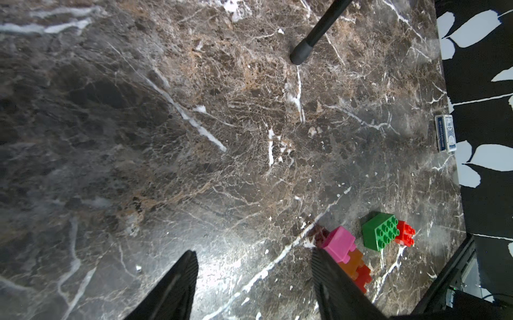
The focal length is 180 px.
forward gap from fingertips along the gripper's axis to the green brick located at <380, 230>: 0.124 m.
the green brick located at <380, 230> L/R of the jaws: Right.
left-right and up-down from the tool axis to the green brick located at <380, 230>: 0.187 m right / 0.121 m down.
